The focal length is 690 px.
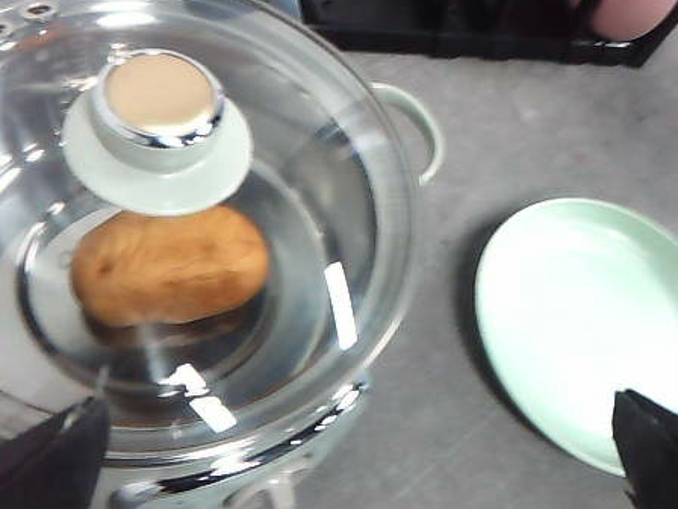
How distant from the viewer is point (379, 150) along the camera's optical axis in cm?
35.5

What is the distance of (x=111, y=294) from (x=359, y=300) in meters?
0.118

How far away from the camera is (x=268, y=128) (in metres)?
0.404

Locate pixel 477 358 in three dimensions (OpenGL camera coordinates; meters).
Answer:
(0.093, -0.070, -0.460)

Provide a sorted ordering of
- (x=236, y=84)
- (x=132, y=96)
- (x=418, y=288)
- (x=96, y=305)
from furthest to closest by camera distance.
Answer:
(x=418, y=288)
(x=236, y=84)
(x=96, y=305)
(x=132, y=96)

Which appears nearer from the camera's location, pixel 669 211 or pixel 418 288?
pixel 418 288

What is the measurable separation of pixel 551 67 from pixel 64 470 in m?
0.609

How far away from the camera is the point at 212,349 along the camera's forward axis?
38.4cm

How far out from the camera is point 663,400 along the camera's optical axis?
0.474 metres

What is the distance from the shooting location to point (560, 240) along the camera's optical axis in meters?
0.524

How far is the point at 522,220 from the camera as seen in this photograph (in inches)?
19.61

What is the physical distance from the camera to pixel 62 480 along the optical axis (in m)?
0.094

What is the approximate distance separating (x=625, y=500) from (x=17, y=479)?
1.423 ft

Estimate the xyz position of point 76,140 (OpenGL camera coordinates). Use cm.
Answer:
(-10.1, 4.4, -27.0)

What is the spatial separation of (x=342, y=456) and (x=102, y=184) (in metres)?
0.224

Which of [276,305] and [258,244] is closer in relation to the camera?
[258,244]

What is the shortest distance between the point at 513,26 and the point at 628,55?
0.375ft

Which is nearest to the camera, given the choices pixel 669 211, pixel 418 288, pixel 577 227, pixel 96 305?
pixel 96 305

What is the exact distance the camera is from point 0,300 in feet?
1.187

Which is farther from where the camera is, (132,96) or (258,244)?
(258,244)

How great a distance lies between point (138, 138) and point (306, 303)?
17.4cm

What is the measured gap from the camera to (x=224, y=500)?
295mm

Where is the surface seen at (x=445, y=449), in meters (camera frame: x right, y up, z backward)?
(0.066, -0.120, -0.424)
